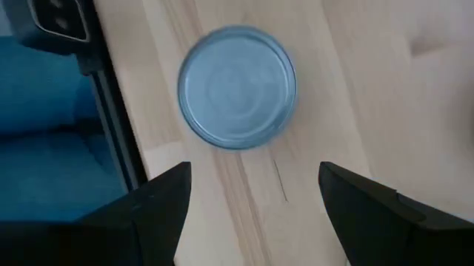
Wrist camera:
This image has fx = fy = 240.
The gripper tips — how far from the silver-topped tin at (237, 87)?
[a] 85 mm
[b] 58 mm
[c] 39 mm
a
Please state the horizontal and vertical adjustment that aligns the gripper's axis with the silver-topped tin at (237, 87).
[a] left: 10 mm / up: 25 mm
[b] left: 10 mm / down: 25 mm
a
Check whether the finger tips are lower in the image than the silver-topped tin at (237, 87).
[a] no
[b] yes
b
